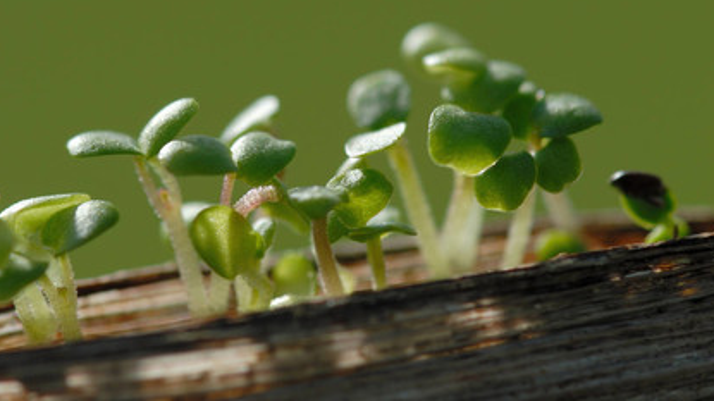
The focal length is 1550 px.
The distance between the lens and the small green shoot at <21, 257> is 7.5 centimeters.
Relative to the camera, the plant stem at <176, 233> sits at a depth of 8.6 centimeters.
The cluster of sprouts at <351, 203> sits 8.1 centimeters from the camera.
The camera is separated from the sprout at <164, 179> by 8.5 centimeters.
